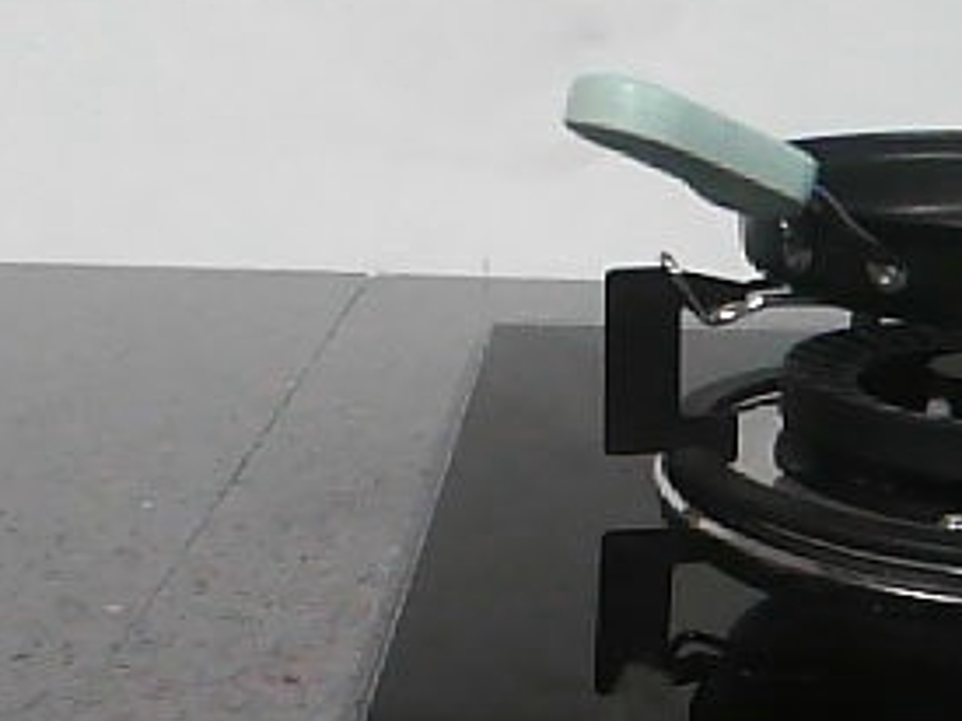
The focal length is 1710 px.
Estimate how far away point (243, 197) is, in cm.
72.9
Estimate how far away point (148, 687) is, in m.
0.364
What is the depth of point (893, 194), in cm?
52.3
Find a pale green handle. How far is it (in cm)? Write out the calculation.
Location: (683, 134)
Opposite edges: (572, 92), (814, 202)
Size in pixels = √((814 − 572)² + (202 − 92)²) = 266 px
Actual size ≈ 5.9 cm
Distance from the camera = focal length × actual size / size in pixels = 1710 × 5.9 / 266 = 37.9 cm
